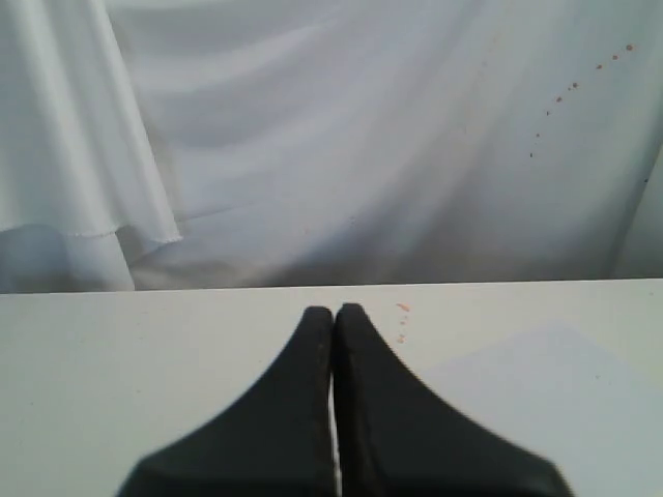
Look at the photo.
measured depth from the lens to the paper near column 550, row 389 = 53.0 centimetres
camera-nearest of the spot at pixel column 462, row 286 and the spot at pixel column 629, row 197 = The spot at pixel column 462, row 286
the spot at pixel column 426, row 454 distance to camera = 6.3 centimetres
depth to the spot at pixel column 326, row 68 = 69.0 centimetres
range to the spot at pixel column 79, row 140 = 69.9 centimetres
